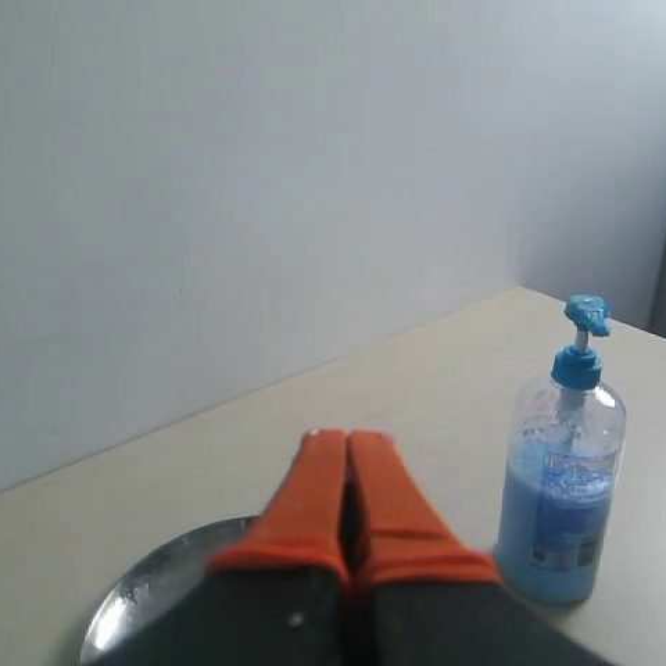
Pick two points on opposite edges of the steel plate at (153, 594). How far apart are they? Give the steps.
Real size ≈ 16.7 cm
Opposite edges: (82, 642), (240, 516)
Apparent size = √((240 − 82)² + (642 − 516)²) = 202 px
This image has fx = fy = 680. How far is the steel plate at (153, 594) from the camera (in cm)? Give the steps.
Depth = focal length × real size ÷ apparent size = 680 × 16.7 ÷ 202 = 56.2 cm
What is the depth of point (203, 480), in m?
0.709
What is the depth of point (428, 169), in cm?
94.5
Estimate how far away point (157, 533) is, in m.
0.640
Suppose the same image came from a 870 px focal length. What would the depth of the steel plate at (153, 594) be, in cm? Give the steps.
Depth = focal length × real size ÷ apparent size = 870 × 16.7 ÷ 202 = 71.9 cm
